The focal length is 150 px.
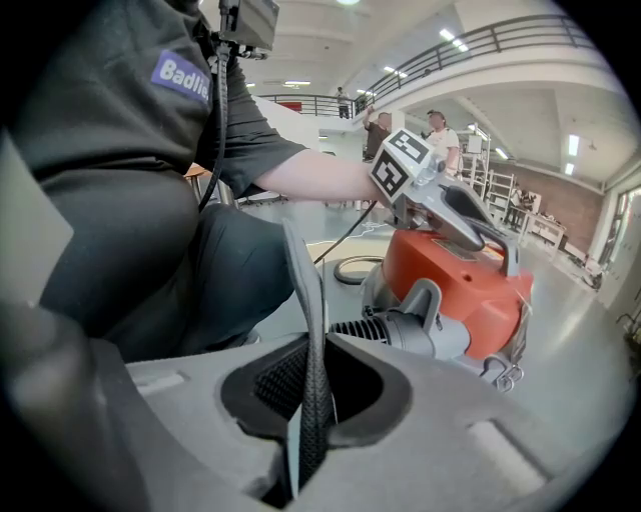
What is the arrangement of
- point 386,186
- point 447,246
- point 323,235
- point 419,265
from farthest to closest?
point 323,235, point 386,186, point 447,246, point 419,265

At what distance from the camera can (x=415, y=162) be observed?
0.159m

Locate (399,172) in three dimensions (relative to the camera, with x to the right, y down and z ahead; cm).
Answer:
(10.2, -11.3, 17.3)

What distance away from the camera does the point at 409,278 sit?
15.2 cm

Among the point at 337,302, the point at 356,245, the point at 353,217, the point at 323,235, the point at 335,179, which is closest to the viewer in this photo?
the point at 335,179

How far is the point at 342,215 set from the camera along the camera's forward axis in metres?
1.975

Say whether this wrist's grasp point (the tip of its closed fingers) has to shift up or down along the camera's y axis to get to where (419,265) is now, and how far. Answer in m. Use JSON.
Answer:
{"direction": "up", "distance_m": 0.045}

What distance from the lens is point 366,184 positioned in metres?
0.251

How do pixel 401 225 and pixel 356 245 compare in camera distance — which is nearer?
pixel 401 225

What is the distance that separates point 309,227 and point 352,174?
1.346 metres

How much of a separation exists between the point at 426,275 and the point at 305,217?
1.936 m

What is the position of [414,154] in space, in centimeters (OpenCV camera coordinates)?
(12.3, -13.9, 16.1)

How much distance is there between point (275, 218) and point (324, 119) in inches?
173.18

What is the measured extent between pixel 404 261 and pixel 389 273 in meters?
0.033

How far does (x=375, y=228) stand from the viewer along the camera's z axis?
1466 mm

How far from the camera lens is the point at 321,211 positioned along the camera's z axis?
2262 millimetres

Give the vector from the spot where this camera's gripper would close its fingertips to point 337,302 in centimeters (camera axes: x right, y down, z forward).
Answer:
(6.9, 14.2, 52.2)

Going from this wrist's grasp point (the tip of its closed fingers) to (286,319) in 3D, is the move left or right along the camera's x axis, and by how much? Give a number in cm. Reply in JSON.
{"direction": "left", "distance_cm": 13.7}

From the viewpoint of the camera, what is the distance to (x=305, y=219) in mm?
1873

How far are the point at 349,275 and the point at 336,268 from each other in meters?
0.082

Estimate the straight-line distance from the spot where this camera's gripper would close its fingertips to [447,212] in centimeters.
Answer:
21.3

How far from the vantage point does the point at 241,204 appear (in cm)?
324.2

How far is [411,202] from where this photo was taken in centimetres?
19.0

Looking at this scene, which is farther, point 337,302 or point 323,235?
point 323,235

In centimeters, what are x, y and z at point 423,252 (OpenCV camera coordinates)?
(10.3, -0.5, 13.7)

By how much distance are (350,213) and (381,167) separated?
6.499 feet

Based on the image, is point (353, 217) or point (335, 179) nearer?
point (335, 179)
